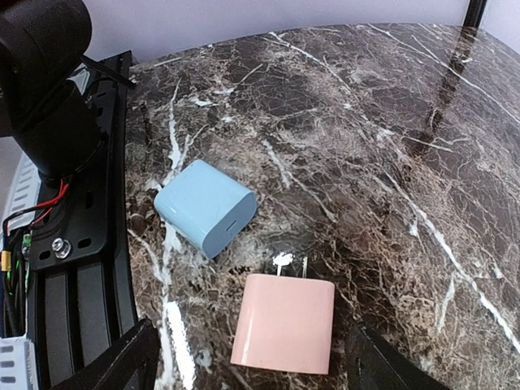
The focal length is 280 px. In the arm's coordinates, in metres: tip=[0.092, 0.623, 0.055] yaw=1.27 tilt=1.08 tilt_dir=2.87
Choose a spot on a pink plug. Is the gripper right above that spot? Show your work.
Pink plug: pixel (284, 322)
Where the gripper would land: (255, 340)
Error right in the image ≈ 0.012 m
Error up in the image ≈ 0.007 m
Image right, in the arm's axes = (cos(yaw), sin(yaw)) = (cos(1.27), sin(1.27)) = (0.296, 0.955)
Image up, in the arm's axes = (-sin(yaw), cos(yaw)) = (-0.955, 0.296)
Move = error right × image right + error up × image up = 0.012 × (0.296, 0.955) + 0.007 × (-0.955, 0.296) = (-0.003, 0.014) m
Target = tip + move = (0.092, 0.623) + (-0.003, 0.014) = (0.089, 0.637) m
Distance to move = √((-0.003)² + 0.014²) = 0.014 m
Lined up (within 0.02 m)? 0.014 < 0.02, so yes
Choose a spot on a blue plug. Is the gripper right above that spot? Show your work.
Blue plug: pixel (205, 205)
Where the gripper would land: (255, 340)
Error right in the image ≈ -0.026 m
Error up in the image ≈ 0.066 m
Image right, in the arm's axes = (cos(yaw), sin(yaw)) = (cos(1.27), sin(1.27)) = (0.296, 0.955)
Image up, in the arm's axes = (-sin(yaw), cos(yaw)) = (-0.955, 0.296)
Move = error right × image right + error up × image up = -0.026 × (0.296, 0.955) + 0.066 × (-0.955, 0.296) = (-0.071, -0.005) m
Target = tip + move = (0.092, 0.623) + (-0.071, -0.005) = (0.021, 0.618) m
Distance to move = √((-0.071)² + (-0.005)²) = 0.071 m
Lined up (within 0.02 m)? 0.071 ≥ 0.02, so no
